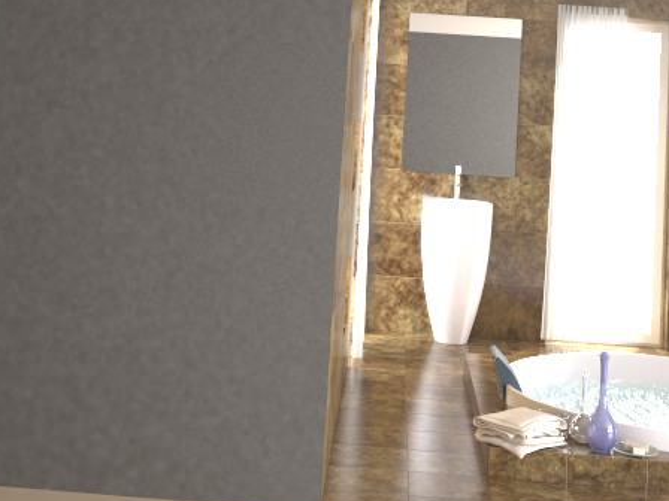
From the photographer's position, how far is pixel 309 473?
5221mm

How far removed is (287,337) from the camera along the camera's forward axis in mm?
5167

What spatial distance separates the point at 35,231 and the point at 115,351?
1.82 feet

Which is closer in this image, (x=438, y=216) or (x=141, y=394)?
(x=141, y=394)

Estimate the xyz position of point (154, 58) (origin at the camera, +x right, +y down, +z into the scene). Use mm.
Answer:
(-710, -743, 5065)

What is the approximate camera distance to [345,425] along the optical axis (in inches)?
256

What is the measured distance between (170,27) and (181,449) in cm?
161

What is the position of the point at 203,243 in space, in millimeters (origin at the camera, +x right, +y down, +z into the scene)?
(-506, -32, 5139)

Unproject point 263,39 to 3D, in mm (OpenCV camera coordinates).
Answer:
(-280, -815, 5036)

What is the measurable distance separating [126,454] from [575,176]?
14.6 ft

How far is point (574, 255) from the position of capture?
8.86 m

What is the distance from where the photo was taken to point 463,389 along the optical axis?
7419mm

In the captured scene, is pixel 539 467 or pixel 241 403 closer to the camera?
pixel 241 403

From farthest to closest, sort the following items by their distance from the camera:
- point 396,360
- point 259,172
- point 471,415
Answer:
point 396,360, point 471,415, point 259,172

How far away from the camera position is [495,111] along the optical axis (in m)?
8.80

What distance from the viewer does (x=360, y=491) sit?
5.52 metres

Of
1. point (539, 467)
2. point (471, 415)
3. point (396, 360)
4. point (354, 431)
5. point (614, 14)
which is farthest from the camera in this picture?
point (614, 14)

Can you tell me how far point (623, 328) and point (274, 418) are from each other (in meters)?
5.22

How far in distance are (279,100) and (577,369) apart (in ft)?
10.2

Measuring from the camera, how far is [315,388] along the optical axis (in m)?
5.18

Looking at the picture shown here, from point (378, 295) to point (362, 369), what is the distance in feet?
4.19

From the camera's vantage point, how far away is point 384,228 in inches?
352
